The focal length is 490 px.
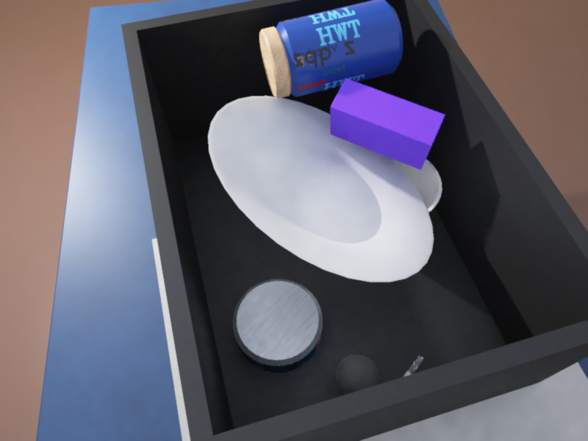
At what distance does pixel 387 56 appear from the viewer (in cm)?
45.7

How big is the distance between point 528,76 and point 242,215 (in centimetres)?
133.6

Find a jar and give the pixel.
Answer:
(331, 48)

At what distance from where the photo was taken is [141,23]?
0.473 metres

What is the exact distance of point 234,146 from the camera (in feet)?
1.304

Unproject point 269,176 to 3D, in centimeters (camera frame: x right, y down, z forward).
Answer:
(-2.1, -3.6, 40.6)

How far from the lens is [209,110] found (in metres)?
0.581

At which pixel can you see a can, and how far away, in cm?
(278,325), 45.3 cm

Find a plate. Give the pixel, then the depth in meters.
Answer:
(320, 190), 0.426 meters

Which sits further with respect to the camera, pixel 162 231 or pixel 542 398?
pixel 542 398

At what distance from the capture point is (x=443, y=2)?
1.723 m

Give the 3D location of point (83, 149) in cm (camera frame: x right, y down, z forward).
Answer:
(-26.5, -8.9, 61.2)

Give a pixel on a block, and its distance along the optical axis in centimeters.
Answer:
(384, 123), 43.1 centimeters

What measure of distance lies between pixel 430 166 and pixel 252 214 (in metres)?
0.230

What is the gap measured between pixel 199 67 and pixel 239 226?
0.584 ft

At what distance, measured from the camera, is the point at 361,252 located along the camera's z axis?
0.387 metres

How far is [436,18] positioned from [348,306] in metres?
0.299

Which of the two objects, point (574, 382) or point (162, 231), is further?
point (574, 382)

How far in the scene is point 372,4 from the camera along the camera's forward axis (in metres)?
0.455

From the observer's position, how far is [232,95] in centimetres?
57.1

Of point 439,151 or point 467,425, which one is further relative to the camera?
point 439,151
